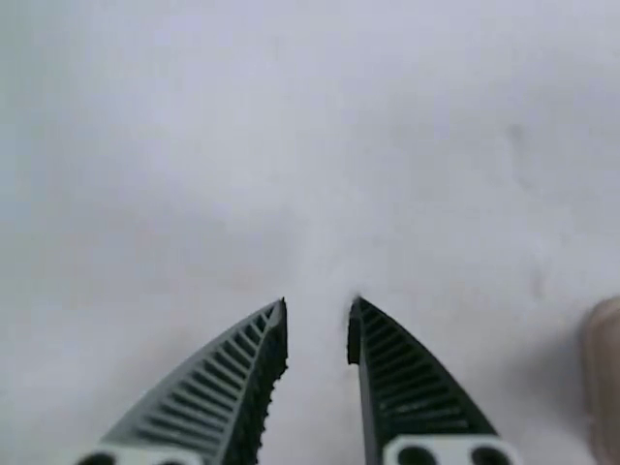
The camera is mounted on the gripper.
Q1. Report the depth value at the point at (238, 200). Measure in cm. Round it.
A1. 16cm

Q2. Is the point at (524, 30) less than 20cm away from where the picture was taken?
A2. yes

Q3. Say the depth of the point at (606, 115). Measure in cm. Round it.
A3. 17cm

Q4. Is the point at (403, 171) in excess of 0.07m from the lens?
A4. yes

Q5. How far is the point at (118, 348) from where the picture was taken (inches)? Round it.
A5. 6in

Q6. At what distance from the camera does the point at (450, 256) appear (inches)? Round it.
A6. 7in

